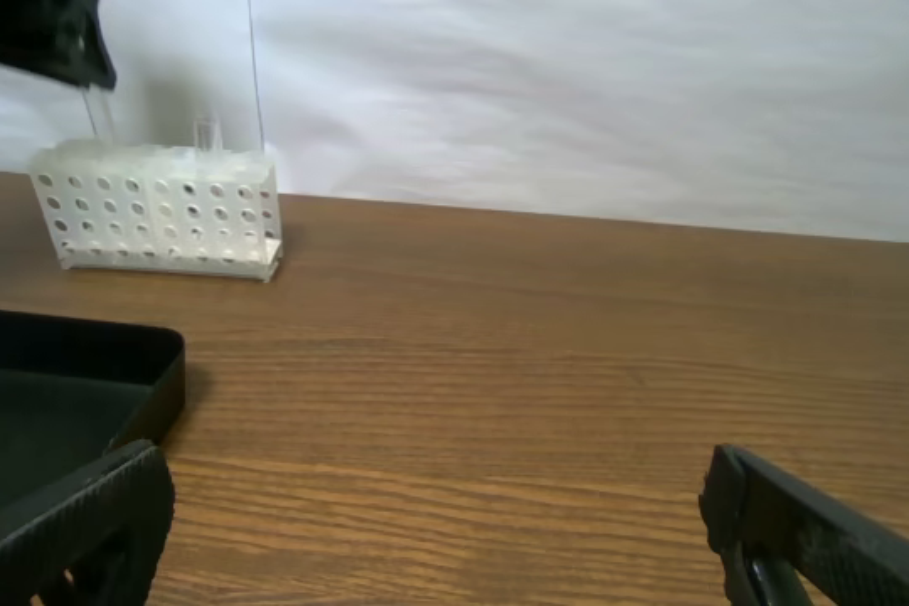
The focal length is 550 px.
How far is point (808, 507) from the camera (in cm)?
7.4
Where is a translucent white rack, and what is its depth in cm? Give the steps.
Position in the image: (155, 209)
Edge pixels: (38, 200), (278, 216)
Size in pixels = sqrt((278 - 38)^2 + (216 - 200)^2) = 241 px
True size: about 19.1 cm
Distance from the camera = focal length * true size / size in pixels = 550 * 19.1 / 241 = 43.6 cm
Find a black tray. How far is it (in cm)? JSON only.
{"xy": [31, 389], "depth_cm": 34.0}
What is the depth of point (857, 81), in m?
0.544
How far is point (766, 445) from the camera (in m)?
0.347
